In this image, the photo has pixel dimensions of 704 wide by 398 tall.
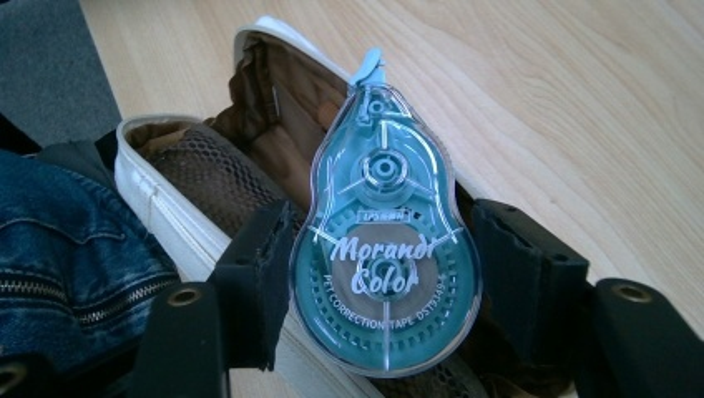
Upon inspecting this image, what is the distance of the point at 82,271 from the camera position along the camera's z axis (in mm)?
216

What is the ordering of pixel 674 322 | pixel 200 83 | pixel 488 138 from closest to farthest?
pixel 674 322 < pixel 488 138 < pixel 200 83

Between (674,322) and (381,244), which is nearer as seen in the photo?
(674,322)

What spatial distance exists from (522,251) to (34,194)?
0.268 meters

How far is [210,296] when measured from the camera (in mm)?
64

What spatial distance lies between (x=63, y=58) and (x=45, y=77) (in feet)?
0.200

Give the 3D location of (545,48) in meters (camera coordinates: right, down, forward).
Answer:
(0.146, -0.113, 0.270)

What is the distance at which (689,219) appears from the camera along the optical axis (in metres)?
0.227

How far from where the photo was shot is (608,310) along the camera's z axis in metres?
0.060

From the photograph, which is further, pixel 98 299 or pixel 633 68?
pixel 633 68

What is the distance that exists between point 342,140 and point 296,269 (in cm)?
3.4

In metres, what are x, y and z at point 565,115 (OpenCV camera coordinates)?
(0.151, -0.059, 0.253)

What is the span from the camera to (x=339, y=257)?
8.5 cm

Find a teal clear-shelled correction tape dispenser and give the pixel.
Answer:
(386, 274)

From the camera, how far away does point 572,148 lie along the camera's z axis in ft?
0.803

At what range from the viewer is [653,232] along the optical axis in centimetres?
22.5

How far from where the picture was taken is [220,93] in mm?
267

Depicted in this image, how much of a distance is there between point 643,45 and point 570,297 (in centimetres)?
29.9
